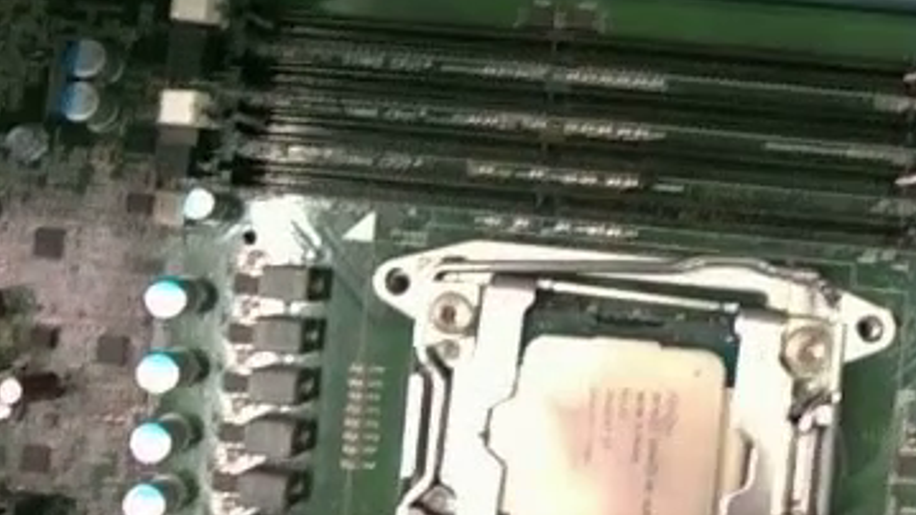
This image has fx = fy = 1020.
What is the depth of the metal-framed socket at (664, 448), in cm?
19.9
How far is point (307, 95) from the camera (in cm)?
20.7
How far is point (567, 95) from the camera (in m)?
0.20
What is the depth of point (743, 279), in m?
0.20
